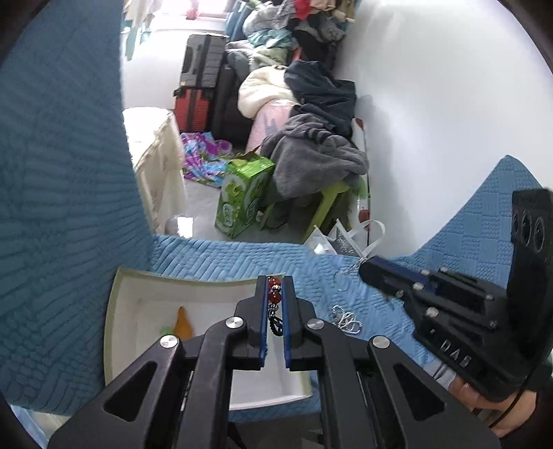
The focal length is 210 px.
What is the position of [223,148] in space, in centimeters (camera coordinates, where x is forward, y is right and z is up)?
(133.9, -33.8, 53.7)

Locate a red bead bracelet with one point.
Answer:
(274, 289)

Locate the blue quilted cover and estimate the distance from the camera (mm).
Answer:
(225, 251), 428 mm

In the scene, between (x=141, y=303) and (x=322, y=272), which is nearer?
(x=141, y=303)

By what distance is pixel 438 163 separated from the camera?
0.556m

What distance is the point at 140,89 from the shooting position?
4.699 ft

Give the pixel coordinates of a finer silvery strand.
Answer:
(351, 268)

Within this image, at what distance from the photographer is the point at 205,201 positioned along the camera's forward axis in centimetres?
107.8

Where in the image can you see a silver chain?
(347, 319)

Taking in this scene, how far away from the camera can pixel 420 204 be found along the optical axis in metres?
0.640

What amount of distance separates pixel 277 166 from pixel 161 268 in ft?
1.978

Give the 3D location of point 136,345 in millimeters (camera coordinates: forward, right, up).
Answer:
(248, -220, -188)

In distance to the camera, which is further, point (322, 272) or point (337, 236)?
point (337, 236)

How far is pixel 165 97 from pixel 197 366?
2.291 metres

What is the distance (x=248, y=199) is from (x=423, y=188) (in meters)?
0.684

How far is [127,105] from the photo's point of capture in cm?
150.3

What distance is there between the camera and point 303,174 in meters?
0.712

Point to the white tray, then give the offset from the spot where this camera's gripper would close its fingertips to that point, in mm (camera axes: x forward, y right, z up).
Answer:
(121, 304), offset (93, -210, -71)

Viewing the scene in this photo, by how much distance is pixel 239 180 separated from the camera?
2.484 feet

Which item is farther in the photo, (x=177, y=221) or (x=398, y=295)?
(x=177, y=221)

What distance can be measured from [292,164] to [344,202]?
0.338 m

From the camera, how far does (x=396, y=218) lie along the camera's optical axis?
2.455 feet
